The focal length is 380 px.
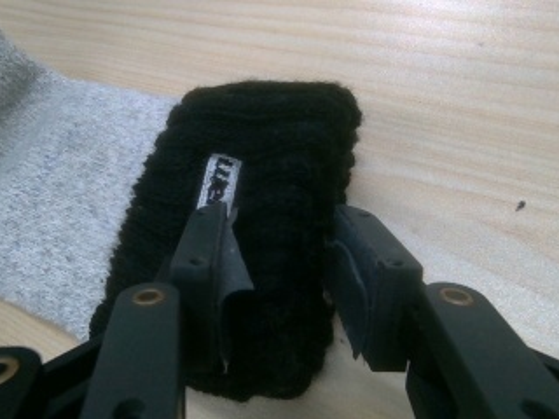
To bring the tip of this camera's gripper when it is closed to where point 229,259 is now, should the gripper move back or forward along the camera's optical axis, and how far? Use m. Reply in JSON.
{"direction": "back", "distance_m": 0.026}

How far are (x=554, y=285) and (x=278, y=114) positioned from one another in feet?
0.308

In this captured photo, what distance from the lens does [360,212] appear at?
0.315ft

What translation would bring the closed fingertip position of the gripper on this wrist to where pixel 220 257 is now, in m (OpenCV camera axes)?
(-0.011, 0.004, -0.030)

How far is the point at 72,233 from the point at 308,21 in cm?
13.4

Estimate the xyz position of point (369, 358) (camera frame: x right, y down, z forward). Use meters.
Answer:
(0.018, 0.030, 0.078)

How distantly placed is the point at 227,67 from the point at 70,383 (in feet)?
0.461

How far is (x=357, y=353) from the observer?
0.263ft

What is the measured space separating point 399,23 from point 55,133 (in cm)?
15.9

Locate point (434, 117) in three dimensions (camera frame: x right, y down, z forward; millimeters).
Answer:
(55, -33, 141)

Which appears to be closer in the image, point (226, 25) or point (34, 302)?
point (34, 302)

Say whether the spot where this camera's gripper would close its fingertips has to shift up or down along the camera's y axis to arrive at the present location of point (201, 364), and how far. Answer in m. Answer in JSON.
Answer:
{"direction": "down", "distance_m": 0.024}

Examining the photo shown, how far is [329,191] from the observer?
0.331 ft

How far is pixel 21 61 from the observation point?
0.172 m

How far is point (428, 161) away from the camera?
13.6cm

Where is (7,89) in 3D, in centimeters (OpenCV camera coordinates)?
(-13.0, -5.8, 16.9)

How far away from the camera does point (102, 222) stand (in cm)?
14.6

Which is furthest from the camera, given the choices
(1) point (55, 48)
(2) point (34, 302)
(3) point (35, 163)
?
(1) point (55, 48)

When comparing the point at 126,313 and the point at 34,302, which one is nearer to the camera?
the point at 126,313

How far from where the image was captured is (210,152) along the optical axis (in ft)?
0.364

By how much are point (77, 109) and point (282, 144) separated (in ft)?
0.407

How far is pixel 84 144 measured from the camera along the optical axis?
0.540 ft

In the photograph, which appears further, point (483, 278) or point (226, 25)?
point (226, 25)

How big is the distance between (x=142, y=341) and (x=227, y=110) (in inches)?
3.02

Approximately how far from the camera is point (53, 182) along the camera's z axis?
159mm

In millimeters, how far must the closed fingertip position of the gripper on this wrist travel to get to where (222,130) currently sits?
34

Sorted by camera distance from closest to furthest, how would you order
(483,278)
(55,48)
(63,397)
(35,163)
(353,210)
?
(63,397) < (353,210) < (483,278) < (35,163) < (55,48)
